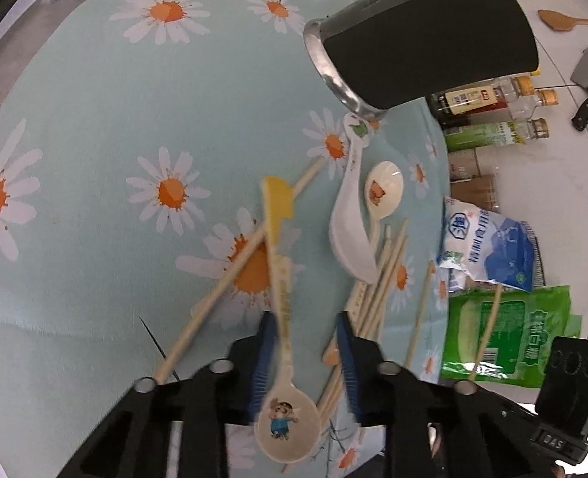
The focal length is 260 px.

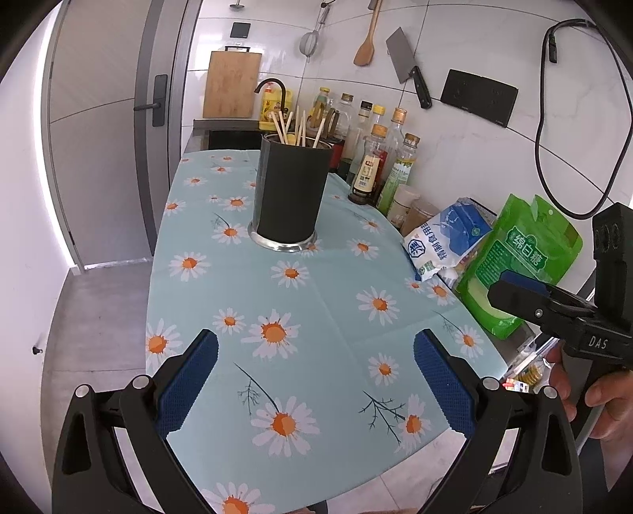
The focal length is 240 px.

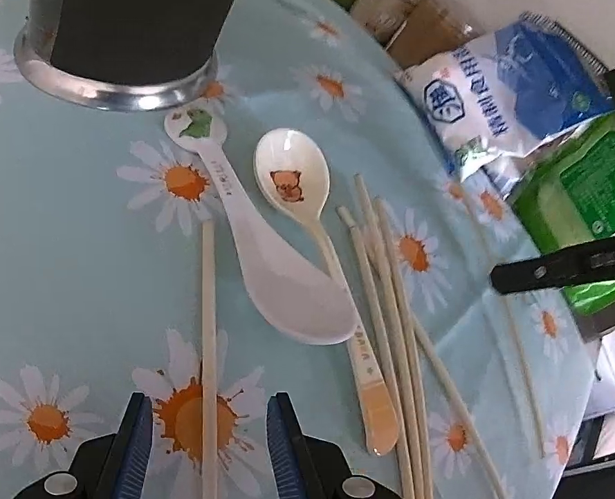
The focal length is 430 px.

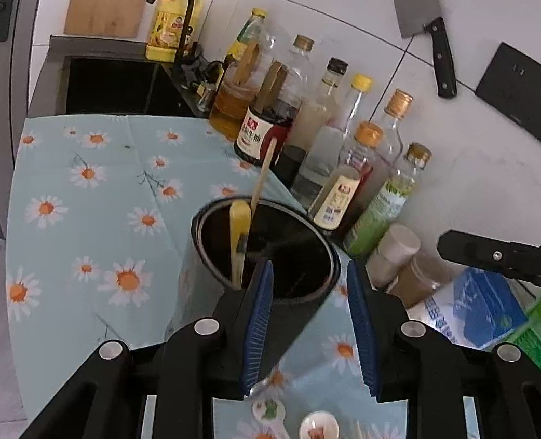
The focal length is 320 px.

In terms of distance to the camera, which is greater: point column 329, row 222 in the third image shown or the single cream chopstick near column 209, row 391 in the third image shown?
point column 329, row 222 in the third image shown
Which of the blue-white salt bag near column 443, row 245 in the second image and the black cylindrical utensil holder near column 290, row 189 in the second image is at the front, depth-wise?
the black cylindrical utensil holder
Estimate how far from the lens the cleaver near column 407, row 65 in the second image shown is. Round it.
43 cm
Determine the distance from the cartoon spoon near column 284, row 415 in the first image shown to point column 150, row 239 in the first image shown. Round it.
12 cm
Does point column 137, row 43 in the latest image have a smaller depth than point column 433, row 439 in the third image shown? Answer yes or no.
no
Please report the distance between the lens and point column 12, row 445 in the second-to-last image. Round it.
10 cm
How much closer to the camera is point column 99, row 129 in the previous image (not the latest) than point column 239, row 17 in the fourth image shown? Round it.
60 cm
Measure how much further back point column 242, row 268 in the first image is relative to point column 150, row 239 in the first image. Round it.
3 cm
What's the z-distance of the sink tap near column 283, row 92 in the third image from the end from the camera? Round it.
91 cm
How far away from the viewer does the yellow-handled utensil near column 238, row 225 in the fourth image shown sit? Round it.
24 cm
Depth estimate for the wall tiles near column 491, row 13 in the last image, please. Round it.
29 cm
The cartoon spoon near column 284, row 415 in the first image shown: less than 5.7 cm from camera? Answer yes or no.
no
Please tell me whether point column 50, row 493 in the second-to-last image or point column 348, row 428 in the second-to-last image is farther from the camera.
point column 348, row 428 in the second-to-last image
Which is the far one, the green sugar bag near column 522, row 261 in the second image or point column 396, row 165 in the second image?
point column 396, row 165 in the second image
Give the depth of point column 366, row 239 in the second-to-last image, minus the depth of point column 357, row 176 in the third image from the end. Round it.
-32 cm
